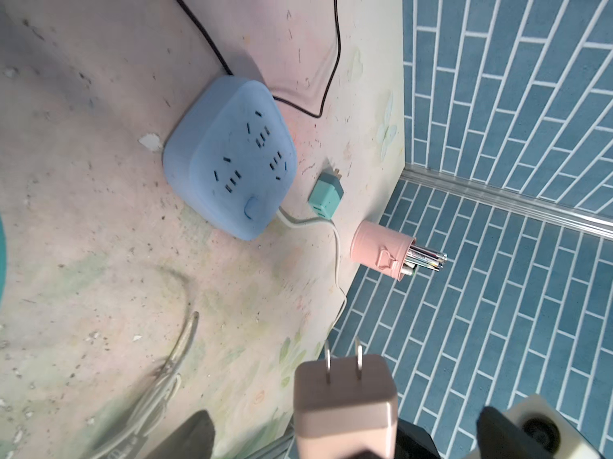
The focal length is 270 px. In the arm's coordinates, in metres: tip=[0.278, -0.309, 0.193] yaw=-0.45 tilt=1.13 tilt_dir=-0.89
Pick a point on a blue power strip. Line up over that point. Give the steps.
Blue power strip: pixel (230, 162)
Spot straight below the gripper: (57, 239)
Offset right in the image ~ 0.097 m
Offset up in the image ~ -0.001 m
Image right, in the arm's axes = (cos(yaw), sin(yaw)) = (cos(-0.45), sin(-0.45)) = (0.900, -0.435)
Image up, in the arm's axes = (-sin(yaw), cos(yaw)) = (0.435, 0.900)
Move = offset right * image right + offset up * image up = 0.097 * (0.900, -0.435) + (-0.001) * (0.435, 0.900) = (0.087, -0.043) m
New position = tip + move = (0.278, -0.309) + (0.087, -0.043) = (0.365, -0.352) m
Length of the move = sqrt(0.087**2 + (-0.043)**2) = 0.097 m
Lined up already (within 0.02 m)? 0.097 >= 0.02, so no
